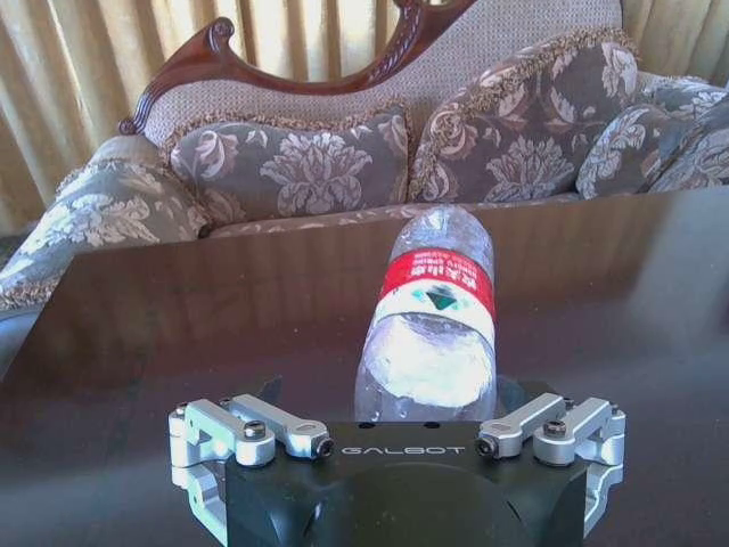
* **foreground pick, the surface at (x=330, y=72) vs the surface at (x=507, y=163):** surface at (x=507, y=163)
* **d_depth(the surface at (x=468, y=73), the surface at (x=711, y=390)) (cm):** 119
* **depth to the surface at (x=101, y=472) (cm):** 20
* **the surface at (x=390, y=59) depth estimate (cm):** 146
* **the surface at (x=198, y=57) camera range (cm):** 132
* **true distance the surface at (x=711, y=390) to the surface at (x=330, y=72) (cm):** 198
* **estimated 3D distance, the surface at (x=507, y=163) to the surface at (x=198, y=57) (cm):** 97
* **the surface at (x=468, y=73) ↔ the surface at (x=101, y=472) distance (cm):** 151
